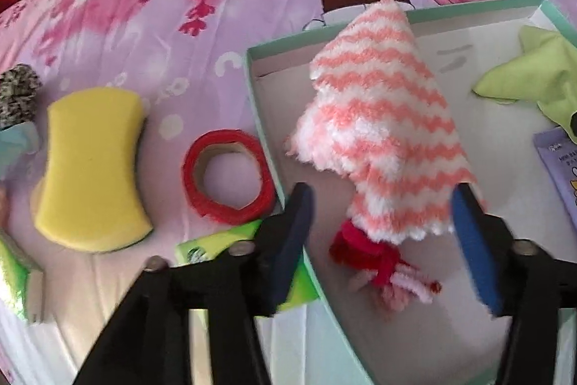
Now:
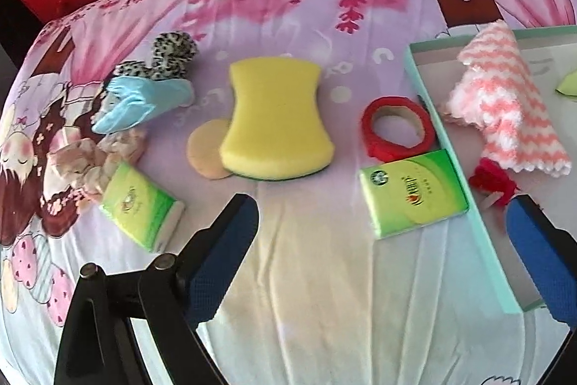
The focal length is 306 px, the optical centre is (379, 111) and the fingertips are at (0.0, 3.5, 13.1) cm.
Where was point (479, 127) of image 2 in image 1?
[340, 174]
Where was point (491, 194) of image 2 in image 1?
[358, 274]
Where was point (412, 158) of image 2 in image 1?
[241, 226]
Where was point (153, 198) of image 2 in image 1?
[13, 268]
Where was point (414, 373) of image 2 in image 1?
out of view
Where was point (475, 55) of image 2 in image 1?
[331, 61]
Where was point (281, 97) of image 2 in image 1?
[88, 149]
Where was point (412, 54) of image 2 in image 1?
[250, 64]
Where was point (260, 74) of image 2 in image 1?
[74, 117]
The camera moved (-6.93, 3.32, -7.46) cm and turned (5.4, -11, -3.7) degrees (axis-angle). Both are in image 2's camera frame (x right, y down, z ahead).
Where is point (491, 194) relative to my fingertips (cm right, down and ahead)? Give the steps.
In image 1: (358, 274)
Lens distortion: significant, but it mostly cancels in the depth
Without the rotation = (358, 274) rotated by (-5.4, 11, 3.7) degrees = (405, 314)
Parallax in y = 314 - 194 = 120 px
Pixels from centre = 314 - 111 = 203 px
Depth = (focal length * move down - pixels from centre * move ahead) / parallax = (306 * 3.32 - 203 * (-7.46)) / 120 = (1015.92 - (-1514.38)) / 120 = 2530.3 / 120 = 21.1 cm
Right of the camera ≈ 8.3 cm
Down from the camera ≈ 6.2 cm
From the fingertips = (right, down, depth) - fingertips = (8.3, 6.2, 21.1) - (0.0, 3.5, 13.1) = (8.3, 2.7, 8.0) cm
Between the fingers? no
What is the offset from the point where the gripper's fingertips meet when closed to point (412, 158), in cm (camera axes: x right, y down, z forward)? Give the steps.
In image 1: (241, 226)
Lens distortion: too large to triangulate
Estimated depth ≈ 20.9 cm
Right of the camera = (x - centre x) * depth / focal length = (412 - 379) * 20.9 / 306 = 2.3 cm
Down from the camera = (y - centre y) * depth / focal length = (158 - 111) * 20.9 / 306 = 3.2 cm
From the fingertips = (right, down, depth) - fingertips = (2.3, 3.2, 20.9) - (0.0, 3.5, 13.1) = (2.3, -0.3, 7.8) cm
Between the fingers? no
